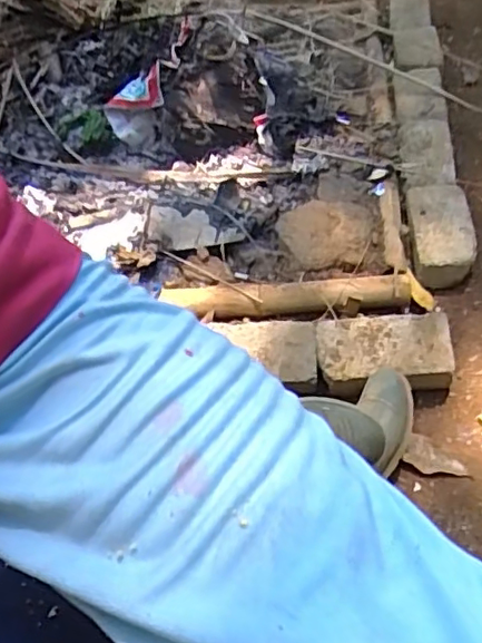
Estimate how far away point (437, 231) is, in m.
1.161
